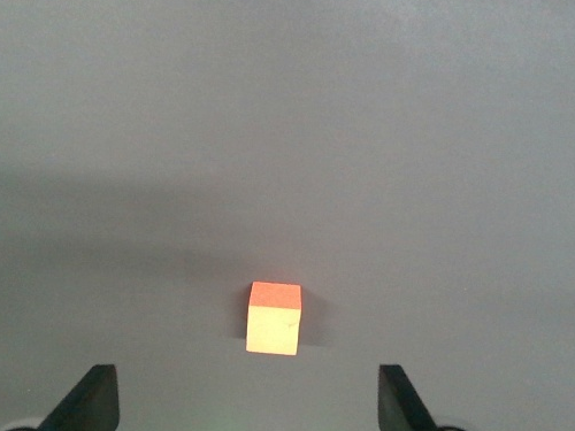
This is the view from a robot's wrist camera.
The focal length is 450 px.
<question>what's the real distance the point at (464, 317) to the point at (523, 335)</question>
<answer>Roughly 8.4 cm.</answer>
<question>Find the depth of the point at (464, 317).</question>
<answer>Roughly 57.5 cm.</answer>
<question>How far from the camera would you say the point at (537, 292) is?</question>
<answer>Roughly 56.4 cm.</answer>
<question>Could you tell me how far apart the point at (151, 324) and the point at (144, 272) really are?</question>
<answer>Roughly 7.5 cm.</answer>
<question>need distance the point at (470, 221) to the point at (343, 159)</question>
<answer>Roughly 17.1 cm.</answer>
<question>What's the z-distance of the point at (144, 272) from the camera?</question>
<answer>Roughly 55.8 cm.</answer>
